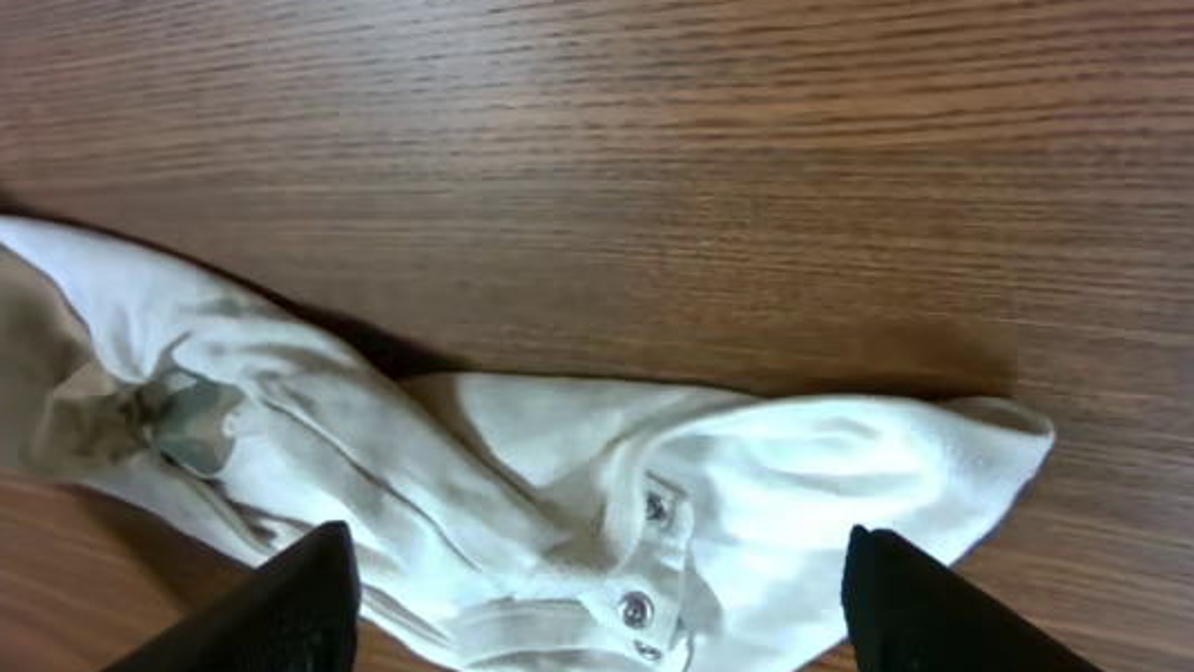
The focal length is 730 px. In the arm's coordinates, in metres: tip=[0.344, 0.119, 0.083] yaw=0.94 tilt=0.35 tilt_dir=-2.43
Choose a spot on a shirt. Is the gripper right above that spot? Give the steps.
Shirt: pixel (579, 478)
Spot straight below the gripper: (748, 312)
Gap right in the picture: about -0.045 m
Gap up in the picture: about -0.056 m
Picture right, in the arm's axes = (cos(yaw), sin(yaw)) = (cos(0.94), sin(0.94)) = (0.590, 0.808)
Picture up, in the arm's axes = (-sin(yaw), cos(yaw)) = (-0.808, 0.590)
Move = gap right * picture right + gap up * picture up = -0.045 * (0.590, 0.808) + (-0.056) * (-0.808, 0.590) = (0.019, -0.069) m
Target = tip + move = (0.344, 0.119) + (0.019, -0.069) = (0.363, 0.050) m
Length of the move = sqrt(0.019^2 + (-0.069)^2) = 0.072 m
Lined up (within 0.02 m)? 0.072 >= 0.02, so no
